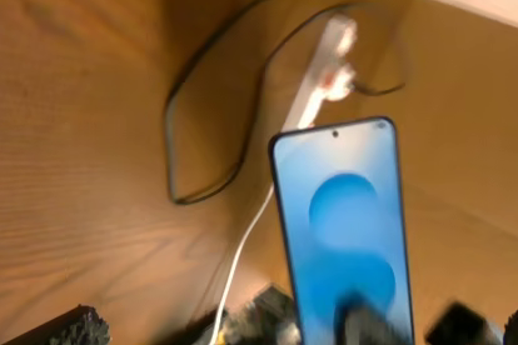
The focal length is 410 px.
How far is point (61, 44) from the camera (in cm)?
23.4
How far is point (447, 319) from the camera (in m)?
0.29
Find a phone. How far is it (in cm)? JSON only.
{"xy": [334, 161], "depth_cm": 22.9}
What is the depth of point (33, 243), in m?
0.28
